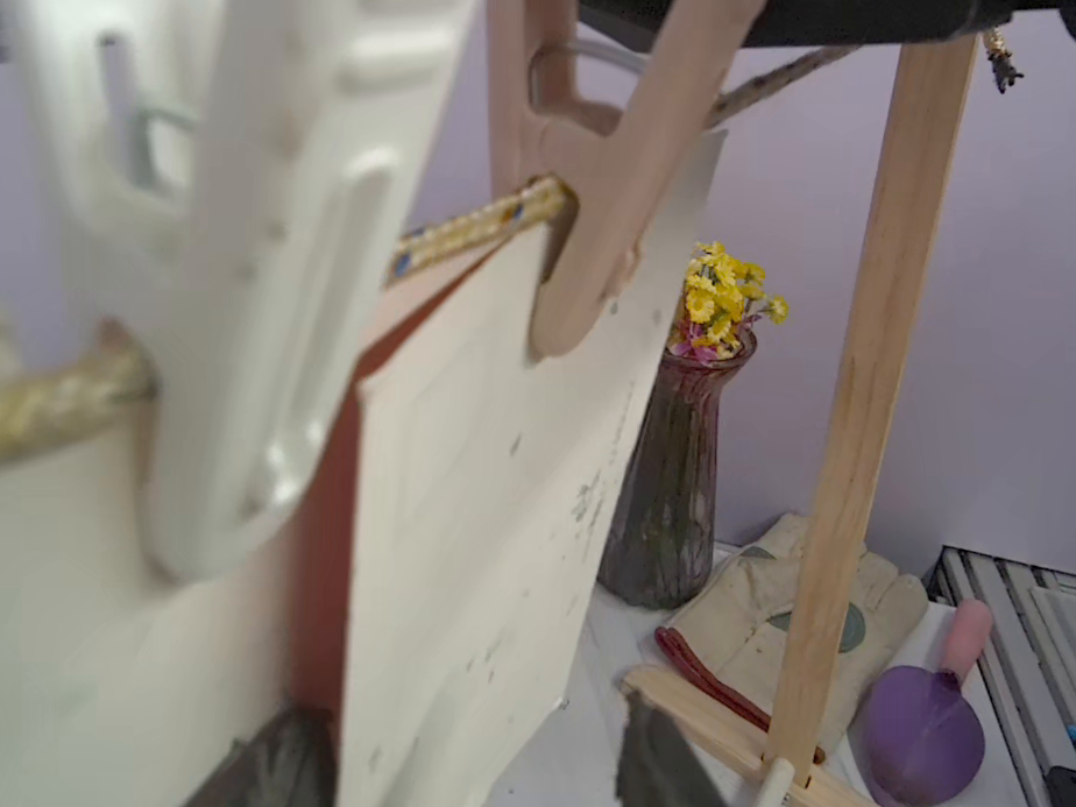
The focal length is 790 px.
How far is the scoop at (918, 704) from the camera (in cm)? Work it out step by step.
Real size ≈ 7.4 cm
Edge pixels: (864, 701), (972, 708)
Apparent size = √((972 - 864)² + (708 - 701)²) = 108 px
Depth = focal length · real size / apparent size = 790 · 7.4 / 108 = 54.1 cm
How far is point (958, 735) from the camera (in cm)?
52.6
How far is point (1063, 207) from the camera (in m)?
0.599
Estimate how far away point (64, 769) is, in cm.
6.4
